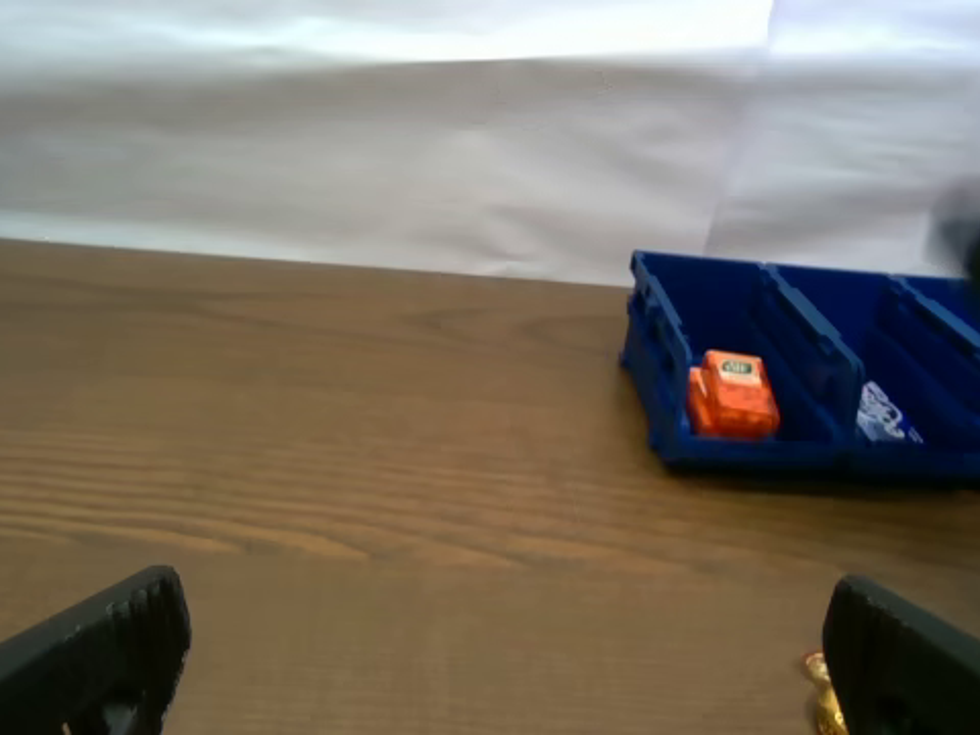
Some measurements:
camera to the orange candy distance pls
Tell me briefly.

The distance between the lens and the orange candy is 39.3 cm.

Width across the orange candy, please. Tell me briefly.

The real-world width of the orange candy is close to 3.8 cm.

